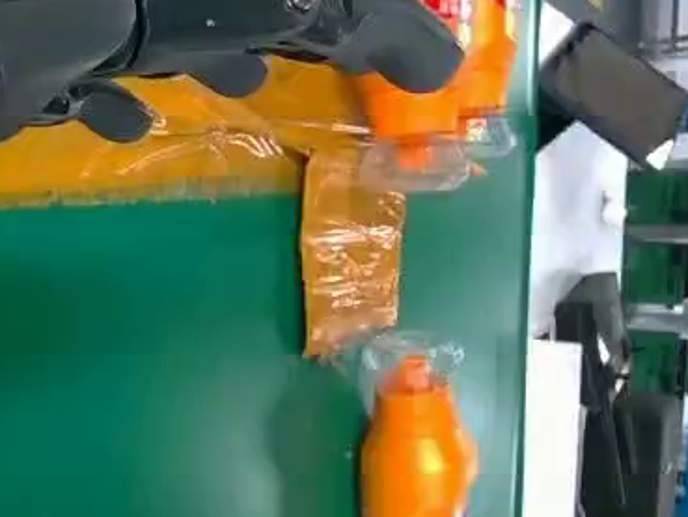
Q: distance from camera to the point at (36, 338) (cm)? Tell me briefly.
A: The distance between the lens and the point at (36, 338) is 29.3 centimetres.
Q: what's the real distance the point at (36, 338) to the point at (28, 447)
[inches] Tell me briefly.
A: The distance separating the point at (36, 338) and the point at (28, 447) is roughly 1.6 inches.
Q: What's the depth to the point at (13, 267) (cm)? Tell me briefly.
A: The point at (13, 267) lies at roughly 28.3 centimetres from the camera.
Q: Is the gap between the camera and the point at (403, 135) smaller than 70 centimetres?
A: Yep.
